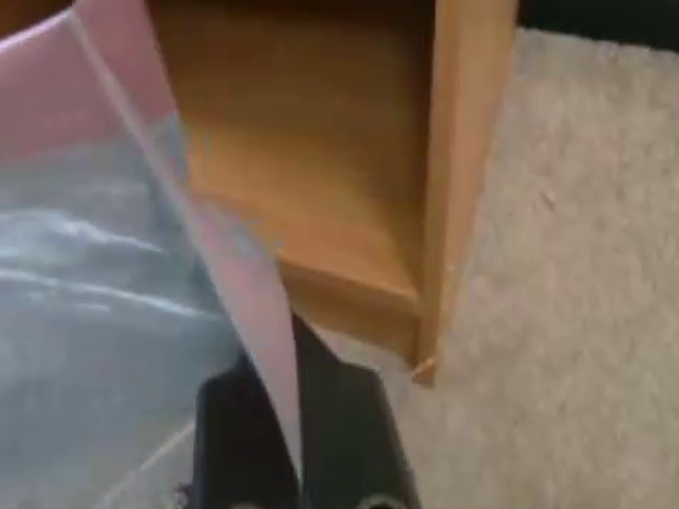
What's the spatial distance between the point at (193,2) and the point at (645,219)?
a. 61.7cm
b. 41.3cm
b
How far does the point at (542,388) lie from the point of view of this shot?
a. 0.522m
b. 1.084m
a
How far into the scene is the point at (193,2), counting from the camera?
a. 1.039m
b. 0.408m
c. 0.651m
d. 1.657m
c
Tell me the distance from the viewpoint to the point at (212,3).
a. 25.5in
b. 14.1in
a
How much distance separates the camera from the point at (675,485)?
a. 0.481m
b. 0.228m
a
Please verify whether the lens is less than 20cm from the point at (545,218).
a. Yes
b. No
b
